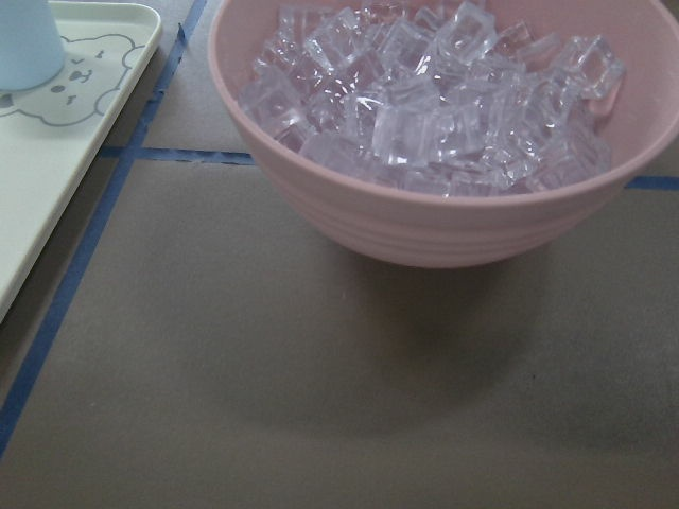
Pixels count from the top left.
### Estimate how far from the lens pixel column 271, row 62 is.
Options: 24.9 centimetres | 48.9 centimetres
24.9 centimetres

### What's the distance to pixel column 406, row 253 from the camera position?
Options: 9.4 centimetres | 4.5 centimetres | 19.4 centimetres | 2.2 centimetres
19.4 centimetres

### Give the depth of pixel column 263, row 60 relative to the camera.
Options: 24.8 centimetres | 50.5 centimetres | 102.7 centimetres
24.8 centimetres

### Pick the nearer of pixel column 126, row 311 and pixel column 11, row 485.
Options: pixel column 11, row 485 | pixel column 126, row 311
pixel column 11, row 485

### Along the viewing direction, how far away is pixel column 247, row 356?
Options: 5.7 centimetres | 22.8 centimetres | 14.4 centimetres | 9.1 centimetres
22.8 centimetres

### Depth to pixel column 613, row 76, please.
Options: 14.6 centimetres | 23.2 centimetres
23.2 centimetres

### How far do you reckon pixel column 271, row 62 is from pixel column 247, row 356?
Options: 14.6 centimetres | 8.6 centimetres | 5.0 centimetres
14.6 centimetres

